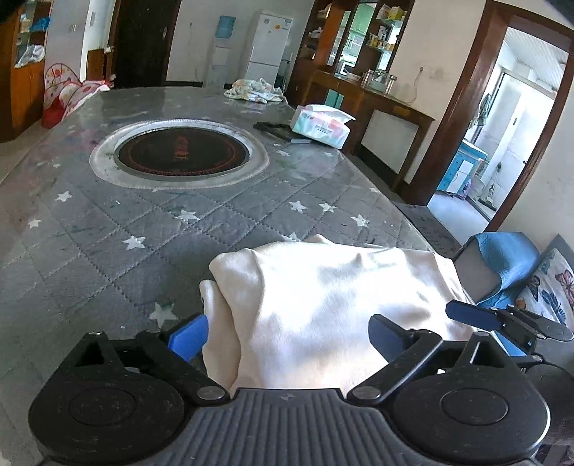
camera to the point at (160, 327) distance pls
Report lengths in centimeters. Number only. 17.9
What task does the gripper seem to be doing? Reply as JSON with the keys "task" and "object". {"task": "handling or folding a cloth", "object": "white cloth"}
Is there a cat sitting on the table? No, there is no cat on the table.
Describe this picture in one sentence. A black gripper with blue-tinted parts is at a white cloth on a grey table with a star pattern and a dark round inset, with a wooden-framed doorway and a white fridge in the room behind.
